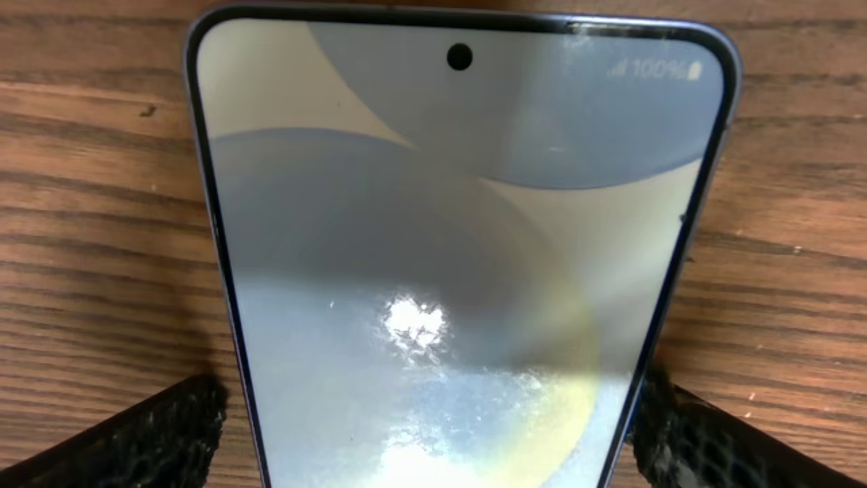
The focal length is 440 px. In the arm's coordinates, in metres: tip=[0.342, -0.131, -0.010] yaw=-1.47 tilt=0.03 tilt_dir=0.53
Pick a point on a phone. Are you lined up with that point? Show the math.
Phone: pixel (458, 156)
Spot straight below the gripper: (429, 401)
Error right in the picture: about 0.005 m
Error up in the picture: about 0.055 m
Picture right, in the arm's axes = (cos(yaw), sin(yaw)) = (cos(-1.47), sin(-1.47)) = (0.101, -0.995)
Picture up, in the arm's axes = (-sin(yaw), cos(yaw)) = (0.995, 0.101)
Move = error right * picture right + error up * picture up = 0.005 * (0.101, -0.995) + 0.055 * (0.995, 0.101) = (0.055, 0.001) m
Target = tip + move = (0.342, -0.131) + (0.055, 0.001) = (0.397, -0.130) m
Length of the move = sqrt(0.055^2 + 0.001^2) = 0.055 m
Lined up (within 0.02 m)? 0.055 >= 0.02, so no
